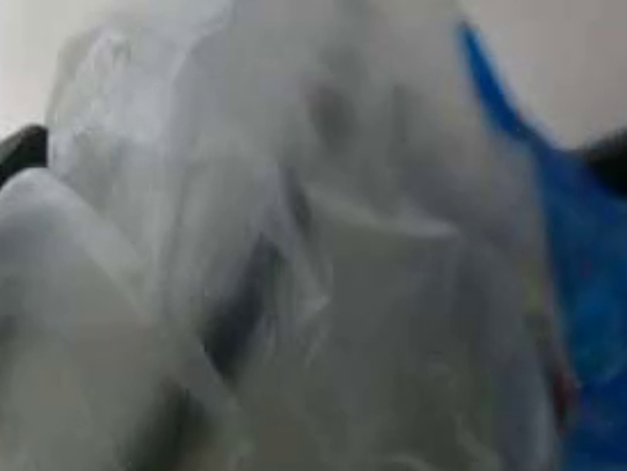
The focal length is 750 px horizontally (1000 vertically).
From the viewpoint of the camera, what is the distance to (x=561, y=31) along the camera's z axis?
419 millimetres

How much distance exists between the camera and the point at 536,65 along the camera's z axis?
0.441 meters

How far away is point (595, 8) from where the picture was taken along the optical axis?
1.316ft

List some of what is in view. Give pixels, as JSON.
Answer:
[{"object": "blue handle", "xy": [618, 384]}]

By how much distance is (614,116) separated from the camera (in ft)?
1.428
